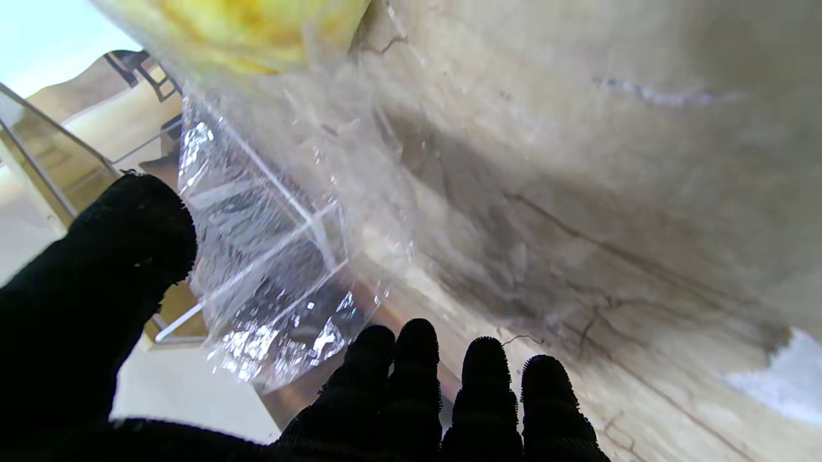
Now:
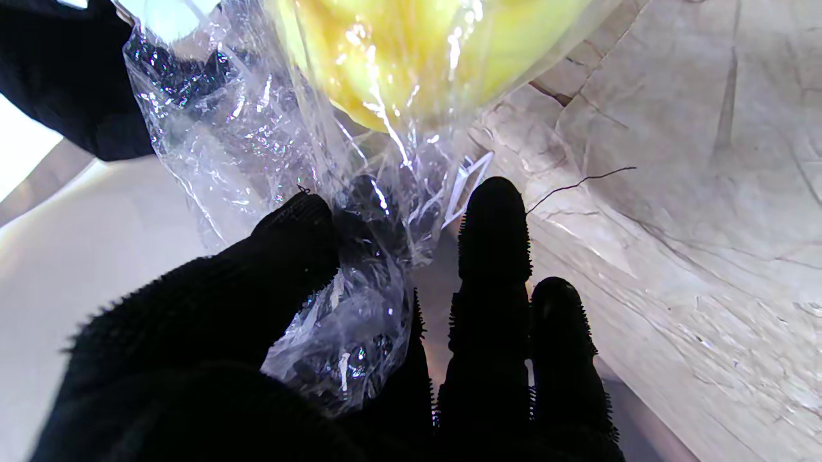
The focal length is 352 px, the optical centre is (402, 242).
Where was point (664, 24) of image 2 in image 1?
[374, 73]
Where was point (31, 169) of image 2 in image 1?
out of view
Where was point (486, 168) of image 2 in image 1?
[338, 215]
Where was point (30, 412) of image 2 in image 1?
out of view
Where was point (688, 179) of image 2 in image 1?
[444, 215]
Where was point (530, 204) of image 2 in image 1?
[369, 248]
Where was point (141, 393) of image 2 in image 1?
on the gripper
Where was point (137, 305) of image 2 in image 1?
on the gripper
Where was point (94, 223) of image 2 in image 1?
out of view
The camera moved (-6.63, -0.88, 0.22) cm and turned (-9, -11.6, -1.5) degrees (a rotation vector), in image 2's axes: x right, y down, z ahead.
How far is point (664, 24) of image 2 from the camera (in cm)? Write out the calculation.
Same point in image 1: (374, 73)
Lens distortion: small
Without the rotation = (374, 73) rotated by (9, 11.6, 1.5) degrees = (452, -2)
Parallax in x = 452 - 664 = -212 px
Pixels from centre = 452 - 402 = 50 px
Depth = (focal length * move right - pixels from centre * move ahead) / parallax = (352 * (-6.63) - 50 * 0.22) / (-212) = (-2333.76 - 11) / (-212) = -2344.76 / (-212) = 11.1 cm
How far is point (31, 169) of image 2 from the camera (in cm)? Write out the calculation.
Same point in image 1: out of view, so can't triangulate
Estimated depth: about 94.1 cm
